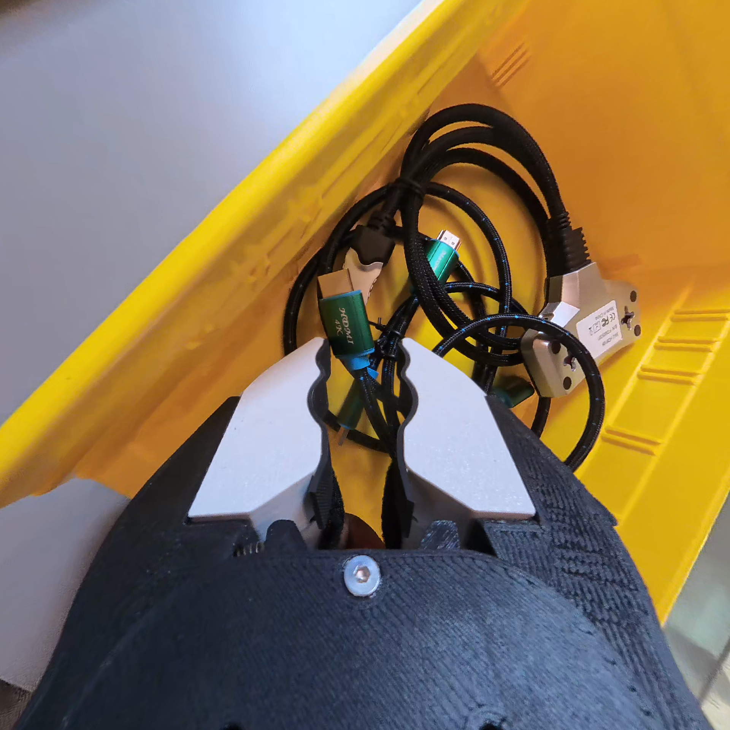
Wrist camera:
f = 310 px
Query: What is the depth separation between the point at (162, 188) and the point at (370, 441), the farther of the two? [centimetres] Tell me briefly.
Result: The point at (370, 441) sits 4.0 cm further back.
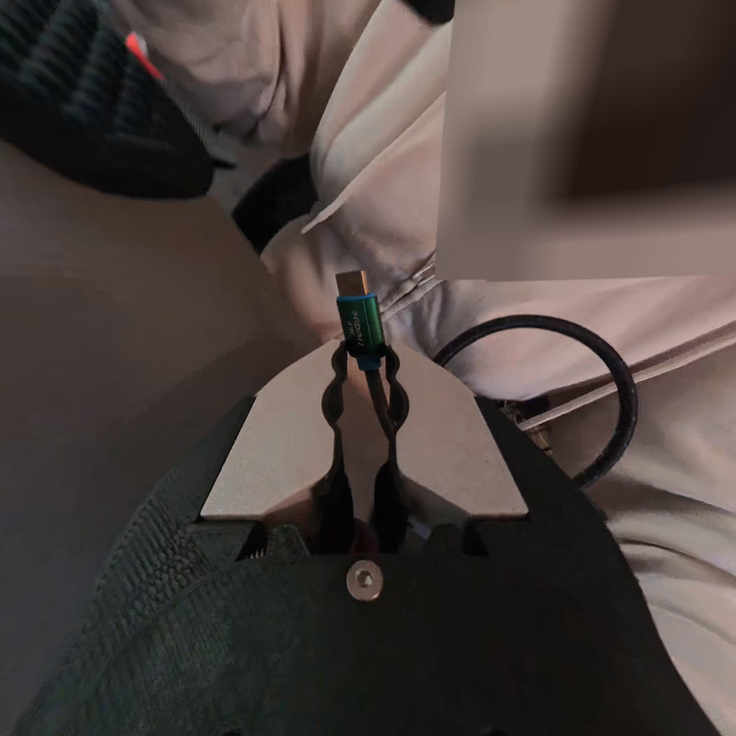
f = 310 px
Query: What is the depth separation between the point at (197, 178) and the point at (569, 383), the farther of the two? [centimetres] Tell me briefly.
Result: The point at (569, 383) sits 4.0 cm further back.
